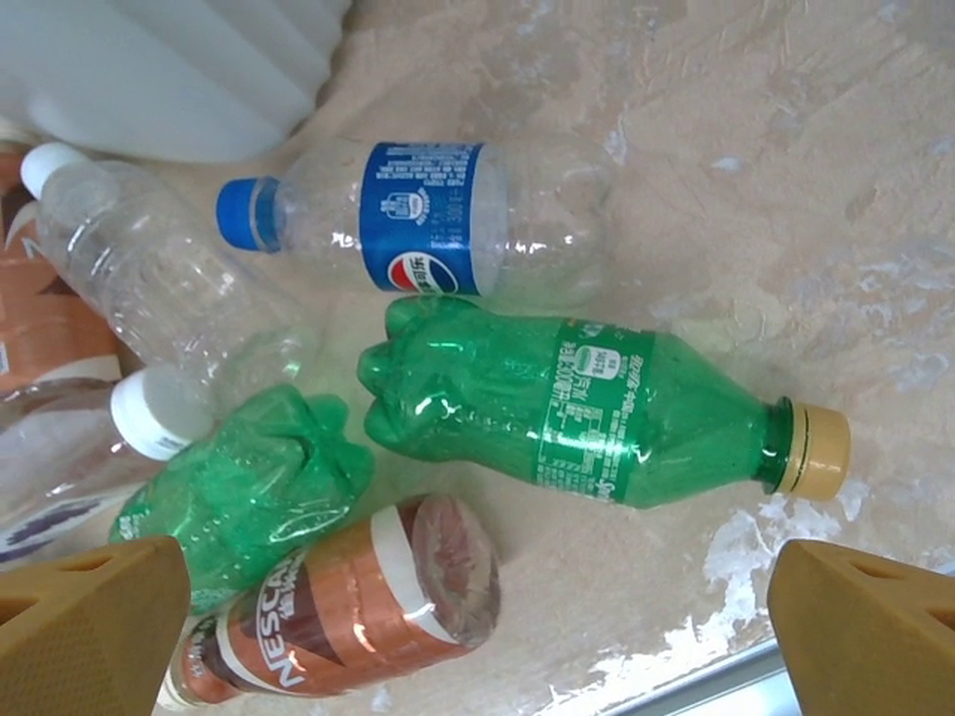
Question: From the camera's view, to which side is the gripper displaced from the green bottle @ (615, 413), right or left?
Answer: Left.

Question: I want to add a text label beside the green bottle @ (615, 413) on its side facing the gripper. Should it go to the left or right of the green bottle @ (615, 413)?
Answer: Left.

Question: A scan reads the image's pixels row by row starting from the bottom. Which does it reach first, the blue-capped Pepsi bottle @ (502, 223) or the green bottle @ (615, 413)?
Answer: The green bottle.

